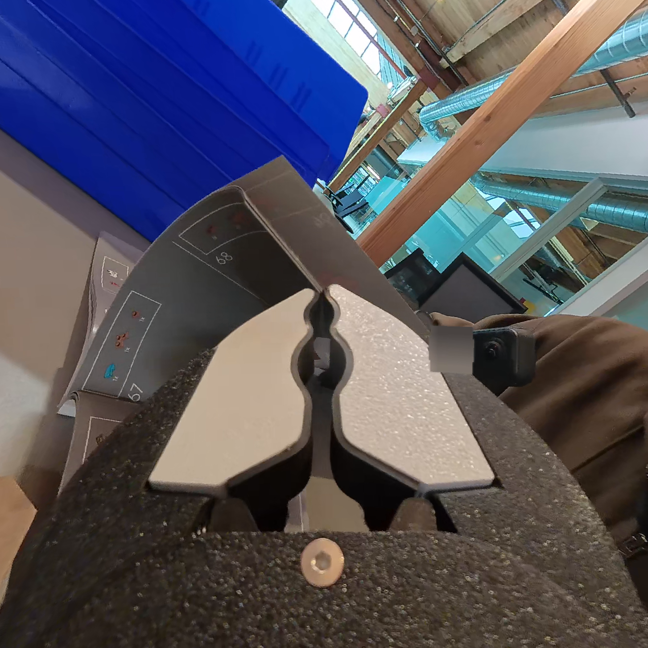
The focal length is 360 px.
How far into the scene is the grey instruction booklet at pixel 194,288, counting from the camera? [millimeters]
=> Around 165 mm
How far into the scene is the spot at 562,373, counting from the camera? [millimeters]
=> Around 397 mm
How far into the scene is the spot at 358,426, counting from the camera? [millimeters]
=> Around 74 mm
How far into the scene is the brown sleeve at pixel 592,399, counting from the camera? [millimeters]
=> Around 368 mm
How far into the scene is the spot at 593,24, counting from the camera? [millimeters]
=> Around 1522 mm
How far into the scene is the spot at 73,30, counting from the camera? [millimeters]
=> Around 267 mm
